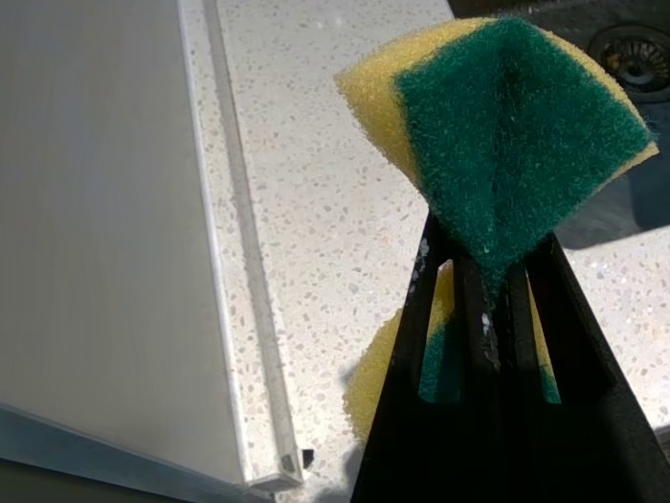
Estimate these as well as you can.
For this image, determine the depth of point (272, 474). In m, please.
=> 0.288 metres
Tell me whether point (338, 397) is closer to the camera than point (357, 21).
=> Yes
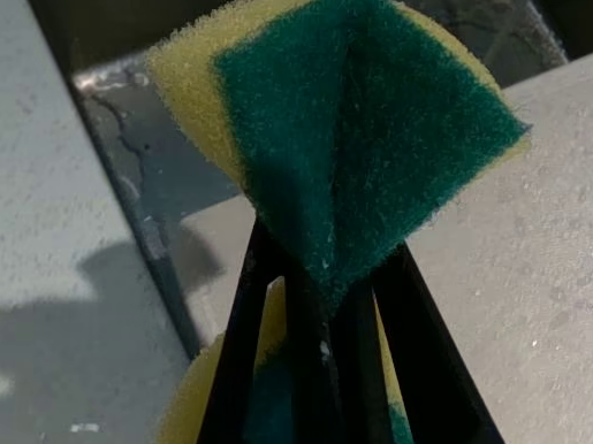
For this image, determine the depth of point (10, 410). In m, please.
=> 0.401 metres
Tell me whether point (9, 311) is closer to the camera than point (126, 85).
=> Yes
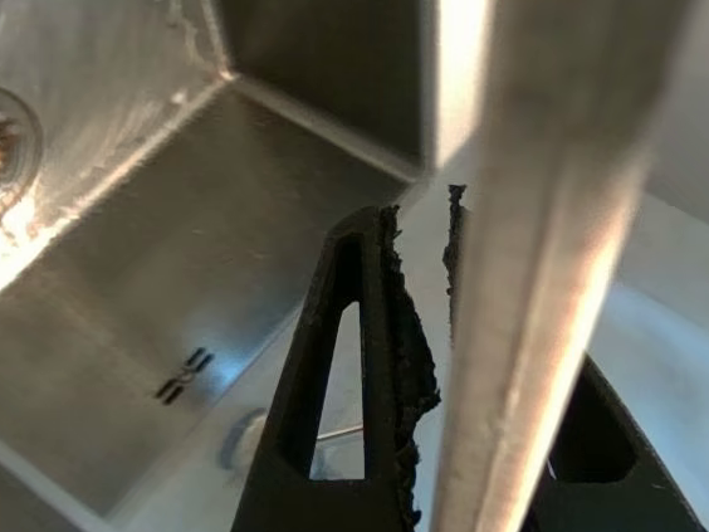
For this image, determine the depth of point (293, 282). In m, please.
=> 0.625 metres
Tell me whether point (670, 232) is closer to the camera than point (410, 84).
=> No
